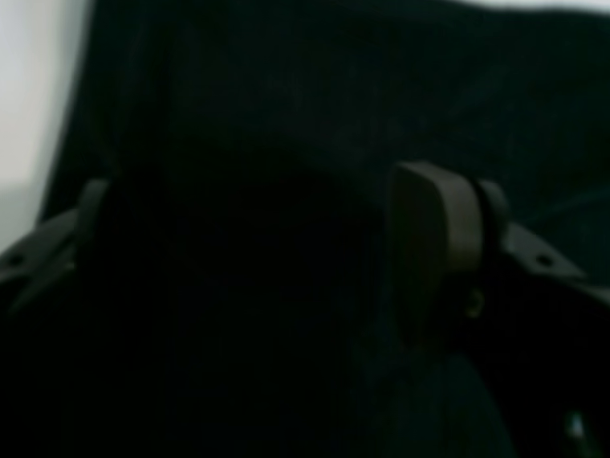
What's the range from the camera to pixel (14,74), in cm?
13.9 centimeters
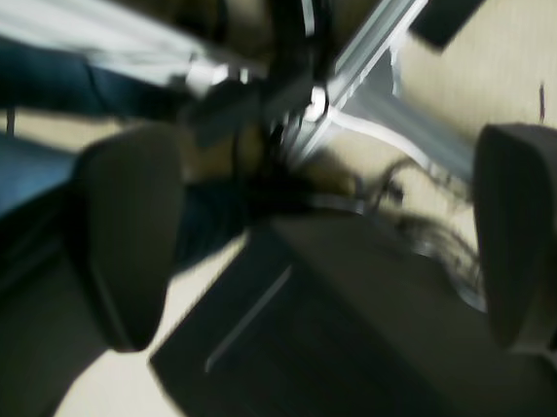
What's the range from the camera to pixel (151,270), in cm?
10.2 centimeters
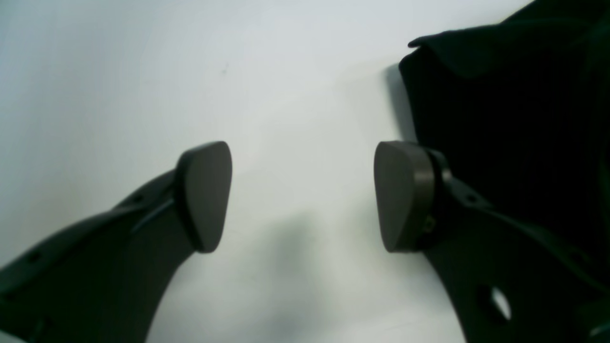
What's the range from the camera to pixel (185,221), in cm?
7.8 centimeters
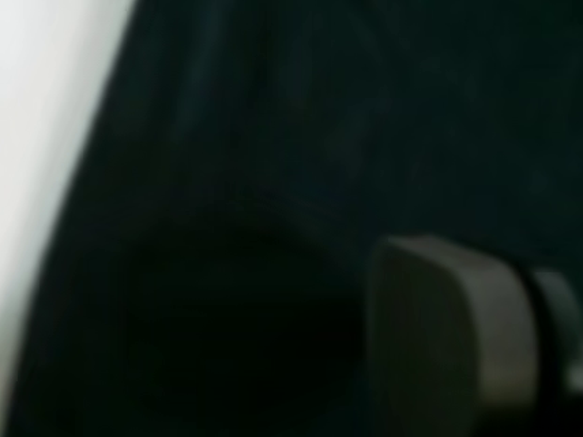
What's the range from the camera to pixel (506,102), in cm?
17.7 centimeters
